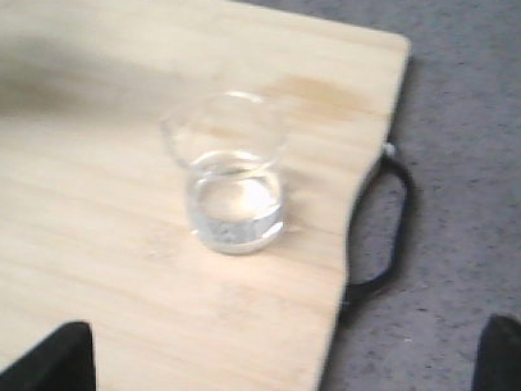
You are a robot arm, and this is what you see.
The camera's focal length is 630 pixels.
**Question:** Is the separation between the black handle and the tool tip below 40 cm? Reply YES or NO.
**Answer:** YES

